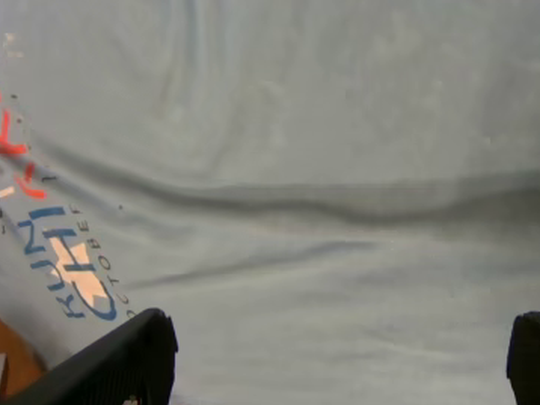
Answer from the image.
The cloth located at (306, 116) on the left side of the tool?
yes
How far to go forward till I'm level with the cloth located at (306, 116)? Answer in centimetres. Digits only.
16.1
